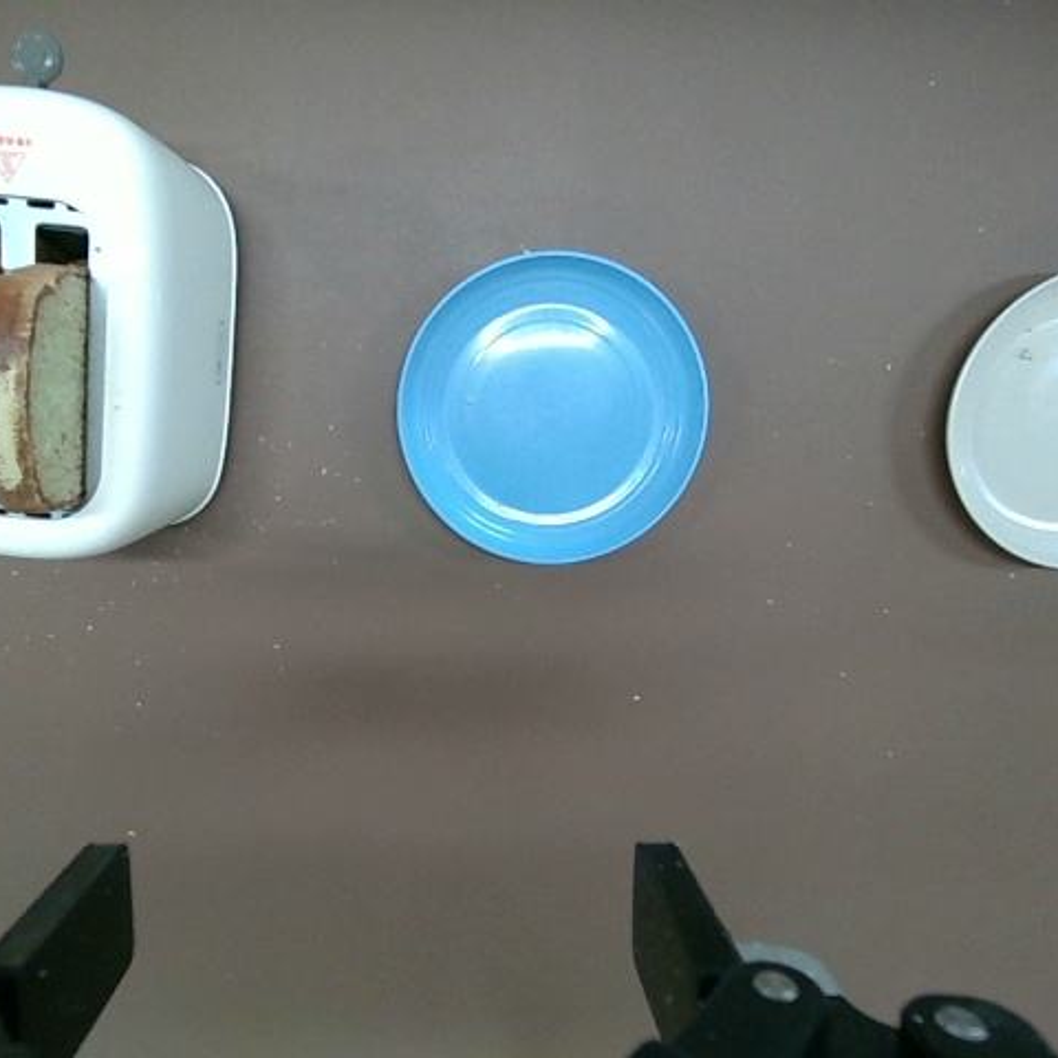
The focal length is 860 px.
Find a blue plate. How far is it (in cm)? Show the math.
Location: (552, 395)
Opposite edges: (397, 407), (708, 407)
Apparent size = 708 - 397 = 311 px
True size ≈ 19.8 cm
Distance = focal length × true size / apparent size = 860 × 19.8 / 311 = 54.8 cm
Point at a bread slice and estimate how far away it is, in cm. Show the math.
Location: (38, 307)
Opposite edges: (35, 265), (35, 512)
Apparent size = 512 - 265 = 247 px
True size ≈ 10.3 cm
Distance = focal length × true size / apparent size = 860 × 10.3 / 247 = 35.9 cm
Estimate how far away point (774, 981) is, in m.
0.104
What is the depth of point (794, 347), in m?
0.559
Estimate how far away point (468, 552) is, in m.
0.586
